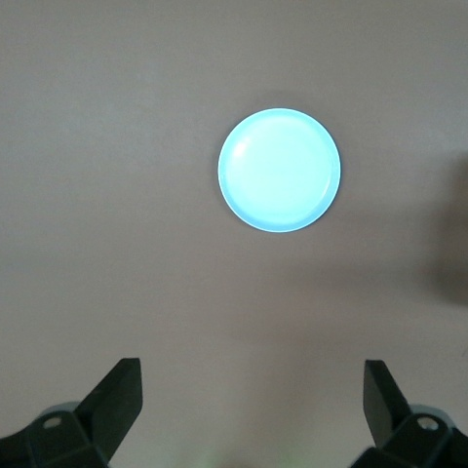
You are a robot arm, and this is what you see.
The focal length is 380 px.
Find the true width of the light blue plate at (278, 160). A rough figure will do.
About 18 centimeters across.

